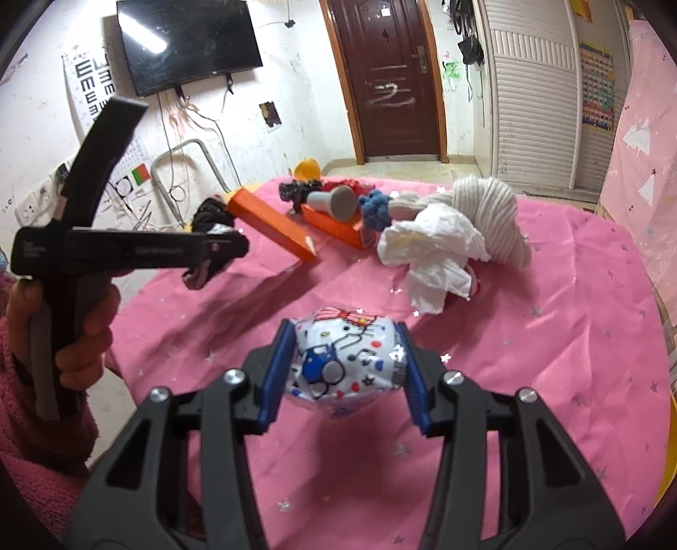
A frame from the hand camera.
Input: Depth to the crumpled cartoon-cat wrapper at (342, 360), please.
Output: 9.1 centimeters.
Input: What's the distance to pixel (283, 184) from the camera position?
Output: 32.0 centimeters.
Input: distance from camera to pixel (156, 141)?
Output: 78.1 centimeters.
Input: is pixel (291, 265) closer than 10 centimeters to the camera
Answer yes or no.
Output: No.
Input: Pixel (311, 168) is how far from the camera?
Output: 37.3 centimeters.
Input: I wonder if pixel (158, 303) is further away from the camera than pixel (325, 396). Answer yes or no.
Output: Yes.
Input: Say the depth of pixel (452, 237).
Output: 15.8 centimeters.
